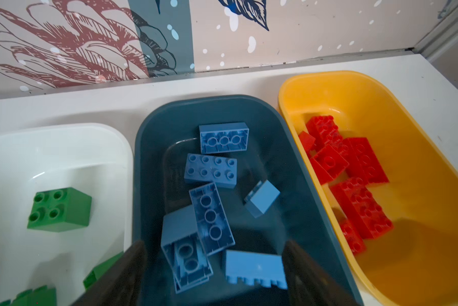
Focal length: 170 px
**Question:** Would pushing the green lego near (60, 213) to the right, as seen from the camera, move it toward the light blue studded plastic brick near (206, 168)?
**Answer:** Yes

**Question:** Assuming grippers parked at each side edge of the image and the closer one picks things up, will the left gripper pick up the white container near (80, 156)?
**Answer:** Yes

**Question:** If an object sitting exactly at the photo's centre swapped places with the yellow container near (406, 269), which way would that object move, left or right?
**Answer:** Right

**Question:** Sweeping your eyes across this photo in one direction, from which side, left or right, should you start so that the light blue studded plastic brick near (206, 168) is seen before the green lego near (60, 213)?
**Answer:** Right

